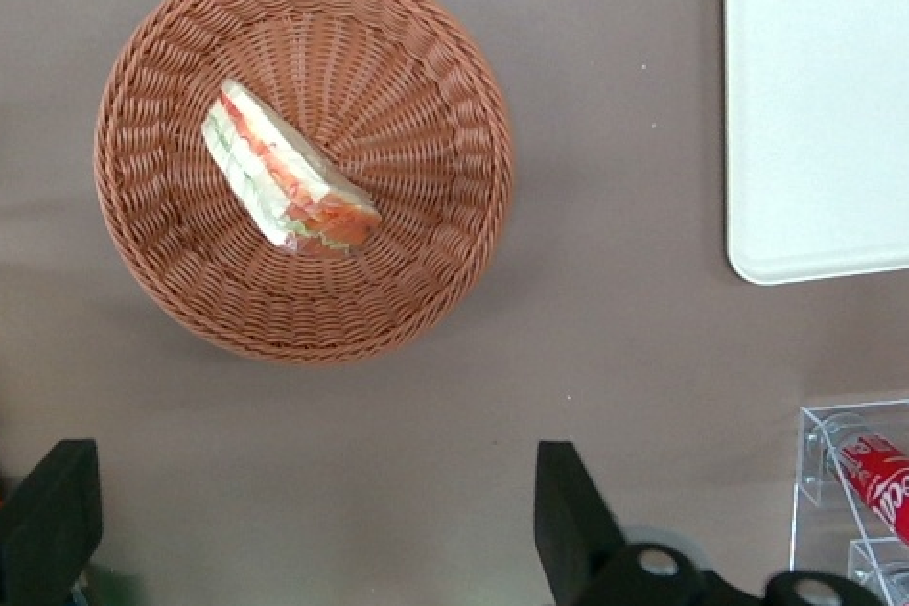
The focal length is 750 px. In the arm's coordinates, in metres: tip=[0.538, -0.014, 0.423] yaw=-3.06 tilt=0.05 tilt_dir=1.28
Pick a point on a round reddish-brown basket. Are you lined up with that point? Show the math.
Round reddish-brown basket: pixel (338, 41)
Where the gripper would land: (369, 170)
Offset right in the image ~ -0.021 m
Offset up in the image ~ 0.096 m
Image right, in the arm's axes = (cos(yaw), sin(yaw)) = (cos(-3.06), sin(-3.06)) = (-0.997, -0.082)
Image up, in the arm's axes = (-sin(yaw), cos(yaw)) = (0.082, -0.997)
Move = offset right * image right + offset up * image up = -0.021 * (-0.997, -0.082) + 0.096 * (0.082, -0.997) = (0.029, -0.094) m
Goal = tip + move = (0.538, -0.014) + (0.029, -0.094) = (0.567, -0.108) m
Length of the move = sqrt(0.029**2 + (-0.094)**2) = 0.098 m
Lined up (within 0.02 m)? 0.098 >= 0.02, so no
